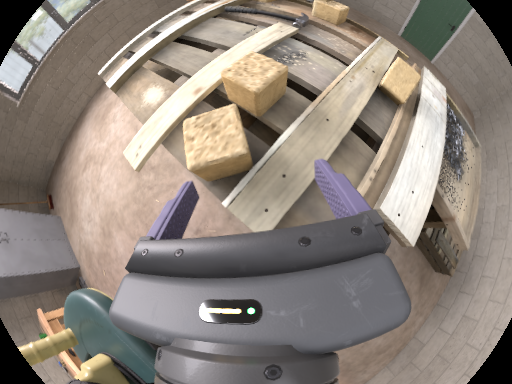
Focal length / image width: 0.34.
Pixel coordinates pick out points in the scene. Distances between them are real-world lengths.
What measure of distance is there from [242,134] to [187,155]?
0.273ft

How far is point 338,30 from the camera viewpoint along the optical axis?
0.36 metres

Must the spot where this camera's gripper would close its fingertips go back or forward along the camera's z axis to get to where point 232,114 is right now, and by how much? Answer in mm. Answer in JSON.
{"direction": "forward", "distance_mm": 78}

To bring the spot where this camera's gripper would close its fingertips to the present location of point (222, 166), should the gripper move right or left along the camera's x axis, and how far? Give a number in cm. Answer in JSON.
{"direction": "left", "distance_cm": 4.5}

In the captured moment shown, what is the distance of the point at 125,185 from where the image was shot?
4.123ft

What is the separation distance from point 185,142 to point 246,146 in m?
0.09

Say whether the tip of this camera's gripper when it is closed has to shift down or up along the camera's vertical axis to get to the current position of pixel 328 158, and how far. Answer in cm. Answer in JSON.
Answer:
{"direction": "up", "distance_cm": 4.6}

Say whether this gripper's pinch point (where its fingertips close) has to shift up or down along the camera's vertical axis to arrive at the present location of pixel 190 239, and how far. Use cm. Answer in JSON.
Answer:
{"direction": "down", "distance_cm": 3.2}

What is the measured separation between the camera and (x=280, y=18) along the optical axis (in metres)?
0.38

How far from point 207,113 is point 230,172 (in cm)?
10.2

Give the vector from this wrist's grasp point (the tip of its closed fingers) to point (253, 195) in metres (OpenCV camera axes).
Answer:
(-0.001, 0.017, 0.117)

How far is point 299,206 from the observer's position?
0.28 metres

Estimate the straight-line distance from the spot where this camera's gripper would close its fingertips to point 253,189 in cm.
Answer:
11.8

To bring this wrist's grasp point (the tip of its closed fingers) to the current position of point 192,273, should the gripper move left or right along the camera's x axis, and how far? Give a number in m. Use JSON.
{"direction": "left", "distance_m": 0.020}

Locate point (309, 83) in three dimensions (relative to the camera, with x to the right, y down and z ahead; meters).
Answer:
(0.120, -0.244, 0.321)

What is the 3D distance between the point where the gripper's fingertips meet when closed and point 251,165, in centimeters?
13.0

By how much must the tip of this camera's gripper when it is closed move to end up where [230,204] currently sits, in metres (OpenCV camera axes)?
(-0.039, 0.032, 0.127)

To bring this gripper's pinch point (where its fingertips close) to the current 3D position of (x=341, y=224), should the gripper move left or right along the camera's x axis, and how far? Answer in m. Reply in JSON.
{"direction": "right", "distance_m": 0.036}

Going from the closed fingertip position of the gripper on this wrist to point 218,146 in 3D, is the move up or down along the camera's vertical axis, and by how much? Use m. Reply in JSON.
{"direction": "up", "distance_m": 0.050}

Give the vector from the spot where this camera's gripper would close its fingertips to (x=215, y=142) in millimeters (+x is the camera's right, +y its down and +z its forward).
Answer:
(-53, -57, 72)
